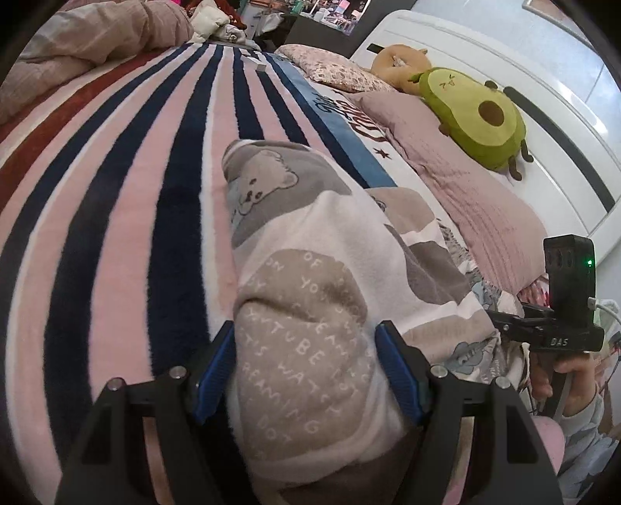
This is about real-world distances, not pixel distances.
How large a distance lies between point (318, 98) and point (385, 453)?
0.616 m

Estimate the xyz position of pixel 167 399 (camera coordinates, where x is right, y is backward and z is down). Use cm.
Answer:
(-4.4, -5.5, 4.3)

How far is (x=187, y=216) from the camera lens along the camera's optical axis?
14.5 cm

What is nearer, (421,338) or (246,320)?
(246,320)

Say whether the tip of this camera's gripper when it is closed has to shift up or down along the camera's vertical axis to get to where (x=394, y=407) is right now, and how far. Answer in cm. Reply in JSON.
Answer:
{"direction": "down", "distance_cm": 2.6}

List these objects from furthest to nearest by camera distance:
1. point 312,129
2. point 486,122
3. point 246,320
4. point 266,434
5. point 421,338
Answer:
point 486,122 → point 312,129 → point 421,338 → point 246,320 → point 266,434

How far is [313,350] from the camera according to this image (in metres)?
0.081

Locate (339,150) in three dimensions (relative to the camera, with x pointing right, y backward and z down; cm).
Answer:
(4.4, -32.0, -16.2)

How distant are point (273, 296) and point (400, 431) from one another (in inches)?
3.16

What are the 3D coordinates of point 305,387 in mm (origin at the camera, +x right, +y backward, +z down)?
(-1, -73, 43)

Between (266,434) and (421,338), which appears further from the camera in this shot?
(421,338)

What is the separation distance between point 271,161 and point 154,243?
87 mm

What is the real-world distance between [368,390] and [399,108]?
62.6cm

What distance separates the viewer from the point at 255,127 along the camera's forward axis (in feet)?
0.880

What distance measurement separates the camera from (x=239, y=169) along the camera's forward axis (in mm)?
136

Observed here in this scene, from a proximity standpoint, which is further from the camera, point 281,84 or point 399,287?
point 281,84

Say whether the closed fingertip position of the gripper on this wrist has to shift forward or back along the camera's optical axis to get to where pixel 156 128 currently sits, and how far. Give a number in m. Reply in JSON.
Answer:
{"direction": "forward", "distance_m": 0.062}

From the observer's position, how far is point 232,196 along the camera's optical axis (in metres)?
0.139

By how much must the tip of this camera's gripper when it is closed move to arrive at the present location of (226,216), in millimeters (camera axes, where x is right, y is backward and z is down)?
(-58, -27, -66)

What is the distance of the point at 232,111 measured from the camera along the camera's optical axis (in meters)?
0.278

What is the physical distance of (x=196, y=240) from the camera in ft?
0.453

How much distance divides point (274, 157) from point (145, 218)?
94 mm

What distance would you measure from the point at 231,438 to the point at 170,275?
92 mm

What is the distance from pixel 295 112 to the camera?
36.0 cm

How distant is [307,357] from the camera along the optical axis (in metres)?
0.080

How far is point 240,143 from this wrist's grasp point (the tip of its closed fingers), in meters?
0.127

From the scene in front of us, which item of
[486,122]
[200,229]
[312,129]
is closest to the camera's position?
[200,229]
